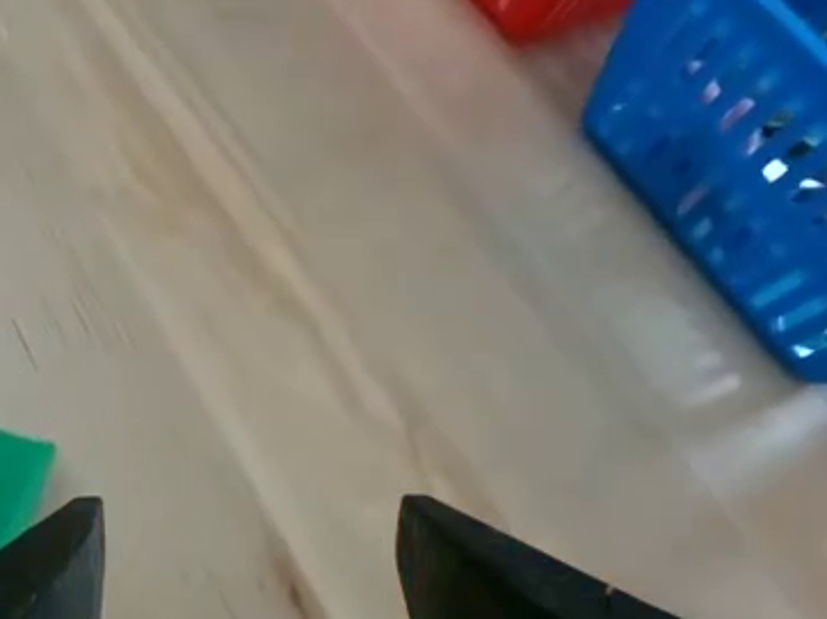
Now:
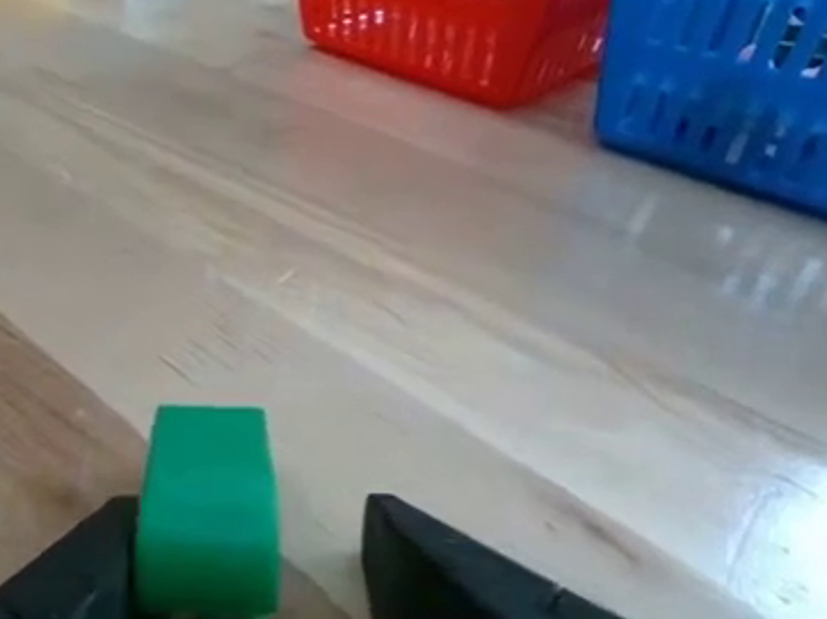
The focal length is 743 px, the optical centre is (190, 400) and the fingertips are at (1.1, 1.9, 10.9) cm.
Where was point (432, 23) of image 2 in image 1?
out of view
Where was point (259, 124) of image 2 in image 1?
[234, 5]
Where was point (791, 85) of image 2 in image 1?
[749, 175]
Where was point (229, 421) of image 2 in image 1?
[15, 452]
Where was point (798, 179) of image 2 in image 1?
[725, 257]
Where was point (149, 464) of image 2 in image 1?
out of view
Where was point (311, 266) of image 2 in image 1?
[200, 235]
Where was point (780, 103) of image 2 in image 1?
[734, 184]
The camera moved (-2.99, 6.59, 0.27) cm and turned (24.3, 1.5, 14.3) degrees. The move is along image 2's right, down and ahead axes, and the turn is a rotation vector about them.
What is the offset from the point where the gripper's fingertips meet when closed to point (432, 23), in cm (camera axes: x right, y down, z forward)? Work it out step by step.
Match in image 1: out of view, so can't triangulate
Estimated depth ≈ 23.3 cm
Right of the camera = (x - centre x) × depth / focal length = (432 - 190) × 23.3 / 743 = 7.6 cm
Down from the camera = (y - centre y) × depth / focal length = (23 - 400) × 23.3 / 743 = -11.8 cm
Offset = (right, down, depth) - fingertips = (7.6, -11.8, 23.3) - (1.1, 1.9, 10.9) = (6.5, -13.7, 12.4) cm
Is that point where the fingertips would close? no
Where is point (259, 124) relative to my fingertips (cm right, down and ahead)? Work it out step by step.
Match in image 1: (234, 5)
Lens distortion: small
With the camera's turn undone = (234, 5) rotated by (-24.3, -1.5, -14.3) degrees = (160, 353)
Parallax in y = 353 - 124 = 229 px
Pixels from centre = 353 - 400 = -47 px
Depth = (focal length × move down - pixels from centre × move ahead) / parallax = (743 × 6.59 - (-47) × 0.27) / 229 = (4896.37 - (-12.69)) / 229 = 4909.06 / 229 = 21.4 cm
Right of the camera = (x - centre x) × depth / focal length = (259 - 190) × 21.4 / 743 = 2.0 cm
Down from the camera = (y - centre y) × depth / focal length = (124 - 400) × 21.4 / 743 = -7.9 cm
Offset = (right, down, depth) - fingertips = (2.0, -7.9, 21.4) - (1.1, 1.9, 10.9) = (0.9, -9.8, 10.5) cm
Is that point where the fingertips would close? no
